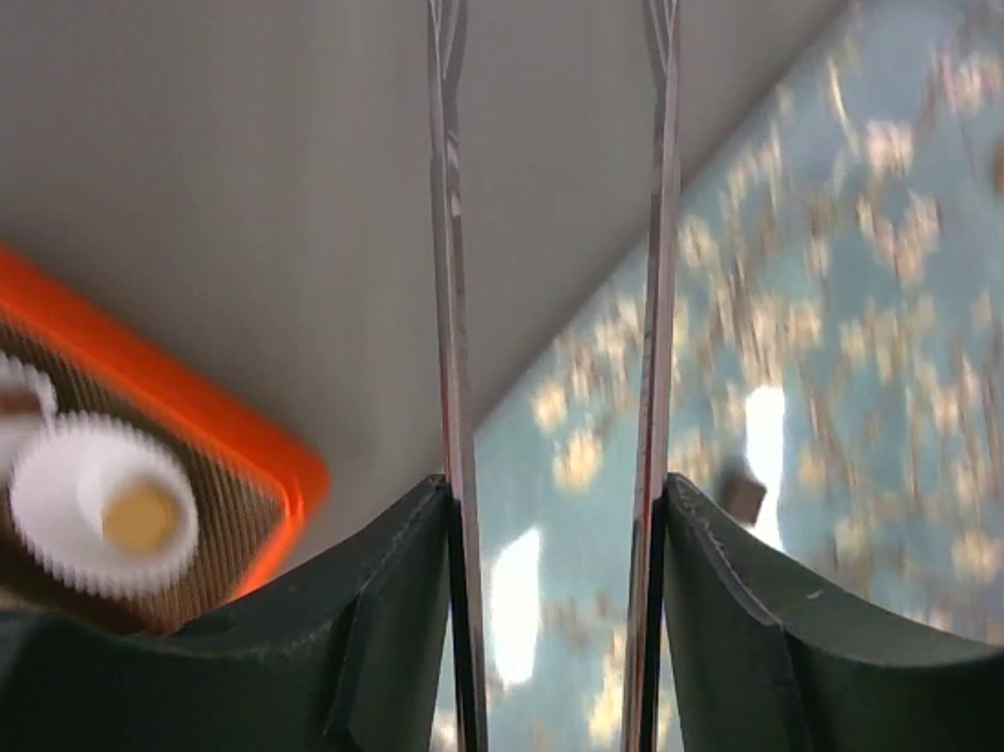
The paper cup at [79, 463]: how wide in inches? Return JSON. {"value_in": 3.2}
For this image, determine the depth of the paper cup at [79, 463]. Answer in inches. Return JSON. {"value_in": 11.7}
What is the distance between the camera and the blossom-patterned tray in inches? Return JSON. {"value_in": 13.5}
